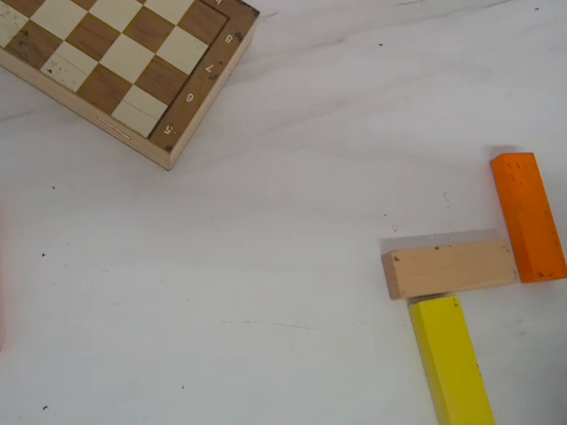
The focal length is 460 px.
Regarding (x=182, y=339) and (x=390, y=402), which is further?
(x=390, y=402)

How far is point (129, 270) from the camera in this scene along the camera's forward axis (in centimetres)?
27.5

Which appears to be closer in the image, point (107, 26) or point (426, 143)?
point (107, 26)

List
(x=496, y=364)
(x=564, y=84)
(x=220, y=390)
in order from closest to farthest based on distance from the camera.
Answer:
1. (x=220, y=390)
2. (x=496, y=364)
3. (x=564, y=84)

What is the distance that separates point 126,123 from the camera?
0.27 meters

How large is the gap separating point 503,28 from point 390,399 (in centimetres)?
30.9

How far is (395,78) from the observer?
0.37 m

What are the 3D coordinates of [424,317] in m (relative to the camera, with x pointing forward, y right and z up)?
(0.302, 0.088, -0.063)

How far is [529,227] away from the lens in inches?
13.44

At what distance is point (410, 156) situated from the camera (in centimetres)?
35.1

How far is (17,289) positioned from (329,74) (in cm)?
25.7

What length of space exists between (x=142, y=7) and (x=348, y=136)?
167 mm

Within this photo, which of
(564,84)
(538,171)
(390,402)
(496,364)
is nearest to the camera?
(390,402)

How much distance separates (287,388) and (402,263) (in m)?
0.11

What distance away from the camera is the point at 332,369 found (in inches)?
11.44

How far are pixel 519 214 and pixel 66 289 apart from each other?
309 millimetres

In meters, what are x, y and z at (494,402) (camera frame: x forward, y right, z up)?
(0.312, 0.135, -0.116)

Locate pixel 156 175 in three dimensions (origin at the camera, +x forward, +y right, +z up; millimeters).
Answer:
(297, -85, 23)

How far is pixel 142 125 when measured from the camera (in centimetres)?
27.2

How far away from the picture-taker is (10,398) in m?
0.24

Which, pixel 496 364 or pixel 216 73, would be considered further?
pixel 496 364

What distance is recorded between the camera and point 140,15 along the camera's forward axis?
0.960ft

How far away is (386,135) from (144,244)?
193mm
